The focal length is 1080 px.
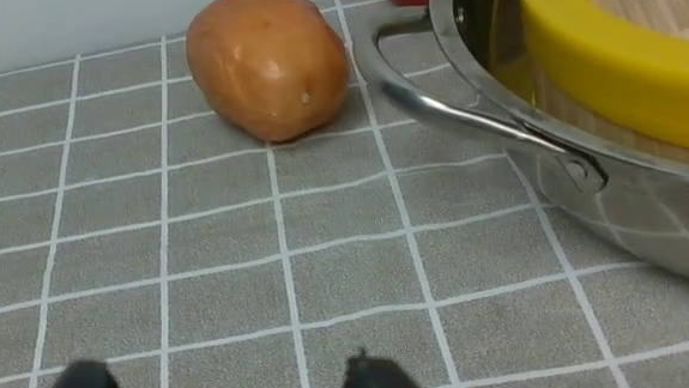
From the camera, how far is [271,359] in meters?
0.354

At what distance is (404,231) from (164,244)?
0.303ft

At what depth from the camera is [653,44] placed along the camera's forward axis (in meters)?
0.311

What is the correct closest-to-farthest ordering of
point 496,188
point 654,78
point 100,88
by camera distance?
point 654,78
point 496,188
point 100,88

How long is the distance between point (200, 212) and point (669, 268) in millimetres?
174

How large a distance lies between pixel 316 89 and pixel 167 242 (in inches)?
3.43

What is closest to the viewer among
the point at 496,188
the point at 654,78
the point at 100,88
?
the point at 654,78

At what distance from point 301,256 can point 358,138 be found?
0.077 metres

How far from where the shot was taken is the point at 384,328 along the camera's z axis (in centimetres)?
35.9

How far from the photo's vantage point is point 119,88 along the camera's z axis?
53.0 cm

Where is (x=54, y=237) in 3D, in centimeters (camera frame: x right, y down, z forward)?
(-11.8, 1.8, 43.1)

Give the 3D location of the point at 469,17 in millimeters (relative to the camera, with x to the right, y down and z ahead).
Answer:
(45, -64, 401)

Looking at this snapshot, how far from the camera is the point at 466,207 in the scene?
404 millimetres

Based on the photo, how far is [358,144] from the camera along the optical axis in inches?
17.71

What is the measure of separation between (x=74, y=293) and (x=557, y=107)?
18.5 cm

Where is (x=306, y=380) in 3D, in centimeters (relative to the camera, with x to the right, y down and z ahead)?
(-1.2, 5.9, 34.4)

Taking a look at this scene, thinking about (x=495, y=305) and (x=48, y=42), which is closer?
(x=495, y=305)

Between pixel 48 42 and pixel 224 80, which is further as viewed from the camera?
pixel 48 42

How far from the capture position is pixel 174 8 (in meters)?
0.568

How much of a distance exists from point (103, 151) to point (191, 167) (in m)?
0.049

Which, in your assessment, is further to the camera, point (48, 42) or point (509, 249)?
point (48, 42)

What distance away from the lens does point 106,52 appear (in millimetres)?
568

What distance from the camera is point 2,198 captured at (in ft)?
1.514
